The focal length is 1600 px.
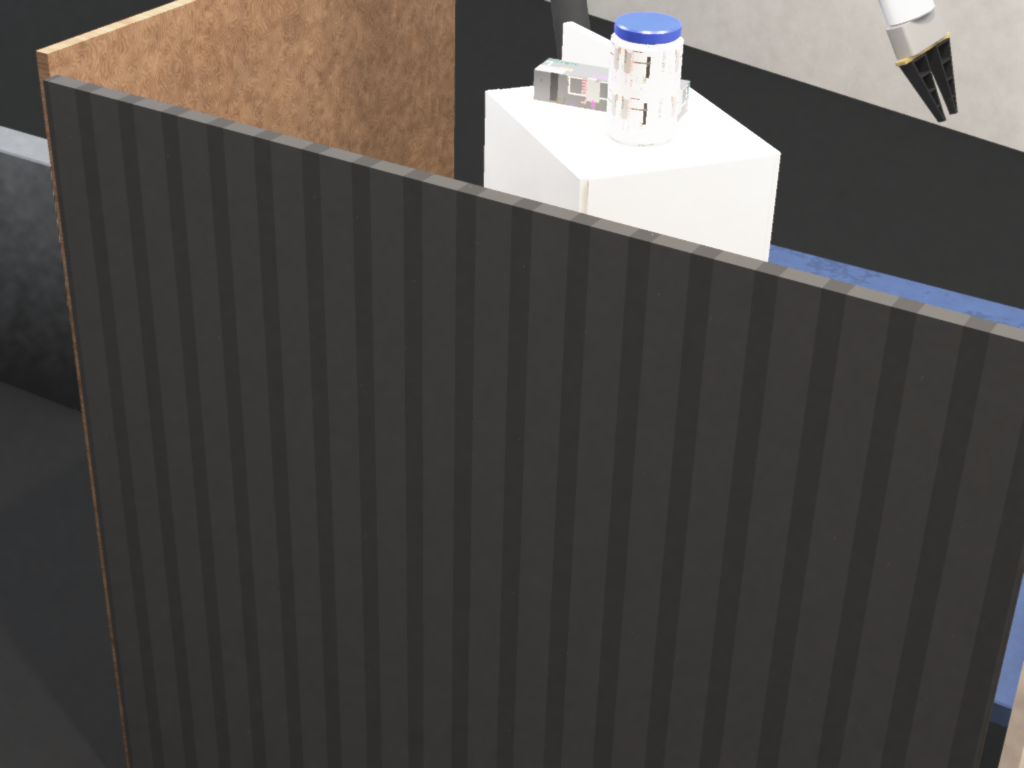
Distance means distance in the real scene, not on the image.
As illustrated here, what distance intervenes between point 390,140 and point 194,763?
118.9 centimetres

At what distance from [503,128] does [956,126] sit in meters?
3.932

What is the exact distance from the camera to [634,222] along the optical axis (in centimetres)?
177.8

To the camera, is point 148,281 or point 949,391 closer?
point 949,391

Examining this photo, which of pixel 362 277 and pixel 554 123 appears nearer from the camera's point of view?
pixel 362 277

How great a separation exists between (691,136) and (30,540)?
6.525 ft

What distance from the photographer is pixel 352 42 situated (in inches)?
101.82

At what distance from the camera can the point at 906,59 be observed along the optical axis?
228.8 centimetres

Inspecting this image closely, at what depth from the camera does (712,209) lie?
5.933ft

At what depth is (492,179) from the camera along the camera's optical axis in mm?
1991

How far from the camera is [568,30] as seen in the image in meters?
2.202

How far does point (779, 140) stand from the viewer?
5379mm

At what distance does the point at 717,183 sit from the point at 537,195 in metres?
0.210

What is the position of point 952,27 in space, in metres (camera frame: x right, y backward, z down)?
(1.482, -5.380, -1.199)

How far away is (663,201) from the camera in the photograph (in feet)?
5.835

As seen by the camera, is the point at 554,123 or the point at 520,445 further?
the point at 554,123

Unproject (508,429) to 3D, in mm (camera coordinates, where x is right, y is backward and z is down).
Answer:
(-3, -1493, 42)

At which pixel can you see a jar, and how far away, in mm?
(644, 79), 1772 mm
